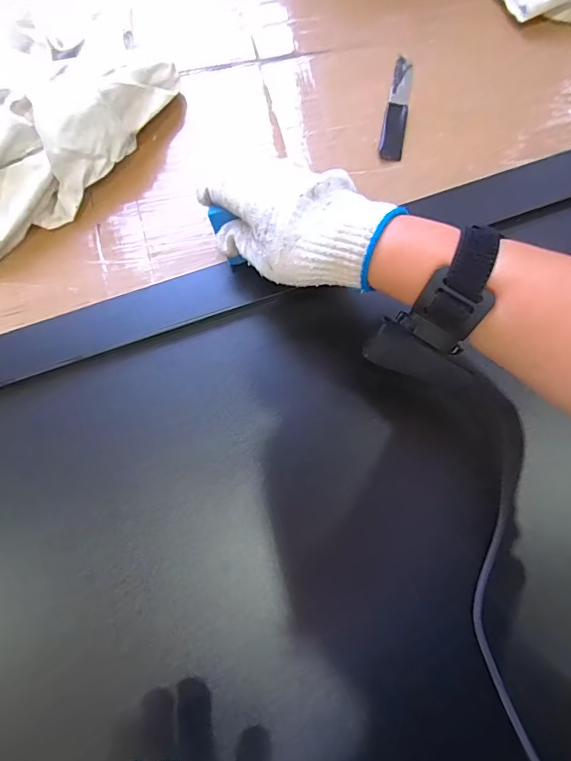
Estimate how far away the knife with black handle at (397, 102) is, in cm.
40.8
